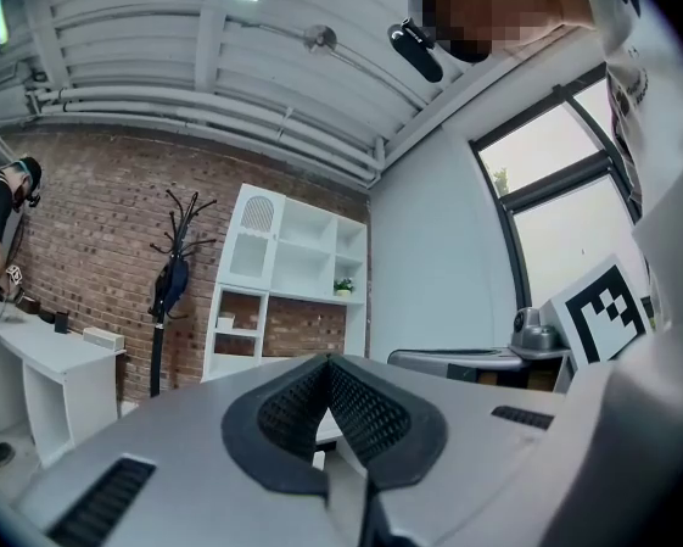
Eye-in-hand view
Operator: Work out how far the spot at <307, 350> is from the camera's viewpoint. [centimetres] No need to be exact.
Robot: 140 centimetres.
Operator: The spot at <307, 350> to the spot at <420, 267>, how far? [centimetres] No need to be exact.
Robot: 110 centimetres.
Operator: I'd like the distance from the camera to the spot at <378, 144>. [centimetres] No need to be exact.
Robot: 172 centimetres.
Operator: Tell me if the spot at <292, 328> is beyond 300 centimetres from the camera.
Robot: No.
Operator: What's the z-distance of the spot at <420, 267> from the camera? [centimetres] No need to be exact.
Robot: 140 centimetres.
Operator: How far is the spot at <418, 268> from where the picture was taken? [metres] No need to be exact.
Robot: 1.42 metres.
